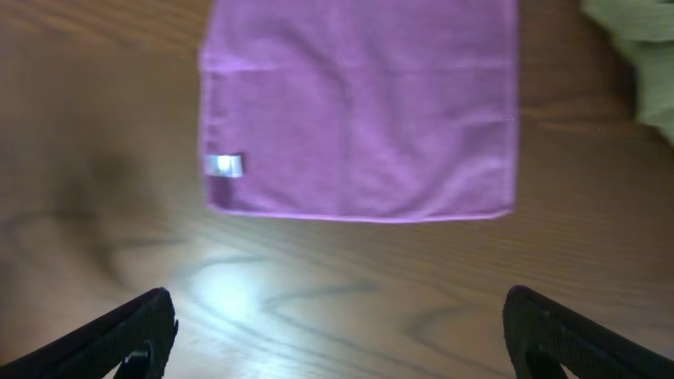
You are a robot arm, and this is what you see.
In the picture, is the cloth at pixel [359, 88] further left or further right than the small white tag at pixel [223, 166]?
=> right
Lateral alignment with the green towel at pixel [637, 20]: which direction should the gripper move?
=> right
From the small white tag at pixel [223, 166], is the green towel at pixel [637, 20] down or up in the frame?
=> up
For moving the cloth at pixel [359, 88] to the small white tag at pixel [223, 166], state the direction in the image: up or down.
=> down
